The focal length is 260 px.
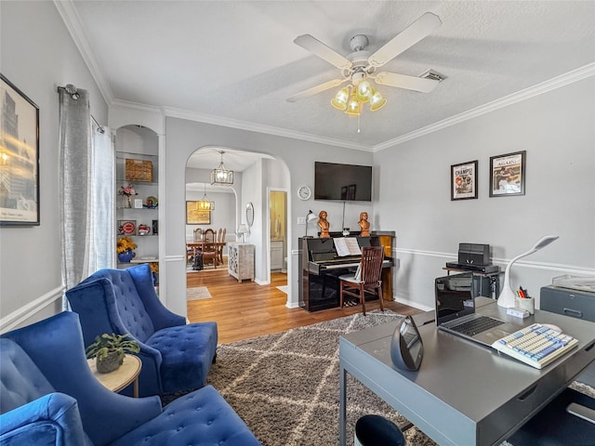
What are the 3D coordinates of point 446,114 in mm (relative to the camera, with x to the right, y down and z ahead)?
(1930, -1401, 3398)

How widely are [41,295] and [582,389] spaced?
3694 millimetres

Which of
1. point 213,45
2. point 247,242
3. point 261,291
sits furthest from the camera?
point 247,242

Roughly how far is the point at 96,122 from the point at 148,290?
1622 millimetres

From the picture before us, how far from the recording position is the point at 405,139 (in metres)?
4.18

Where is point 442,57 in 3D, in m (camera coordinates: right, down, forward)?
(1.21, -1.39, 2.20)

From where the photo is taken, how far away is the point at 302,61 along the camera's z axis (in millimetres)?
2250

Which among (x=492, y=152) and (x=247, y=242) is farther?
(x=247, y=242)

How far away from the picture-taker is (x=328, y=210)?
4422 millimetres

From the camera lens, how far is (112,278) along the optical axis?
75.1 inches

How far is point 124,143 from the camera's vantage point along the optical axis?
3.24 meters

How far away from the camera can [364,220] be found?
4.47 m

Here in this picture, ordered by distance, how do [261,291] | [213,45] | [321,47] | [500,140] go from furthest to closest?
1. [261,291]
2. [500,140]
3. [213,45]
4. [321,47]

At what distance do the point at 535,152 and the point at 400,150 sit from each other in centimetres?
181

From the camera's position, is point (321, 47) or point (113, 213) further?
point (113, 213)

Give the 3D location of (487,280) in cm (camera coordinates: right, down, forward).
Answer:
(213, 64, 294)

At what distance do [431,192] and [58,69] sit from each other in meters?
4.11

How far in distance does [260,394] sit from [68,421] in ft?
5.33

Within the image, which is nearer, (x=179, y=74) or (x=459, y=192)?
(x=179, y=74)

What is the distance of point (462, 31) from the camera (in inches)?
74.2

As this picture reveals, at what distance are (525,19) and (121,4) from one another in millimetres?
2653

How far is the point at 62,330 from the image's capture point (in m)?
1.02

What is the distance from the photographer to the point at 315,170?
13.9 ft
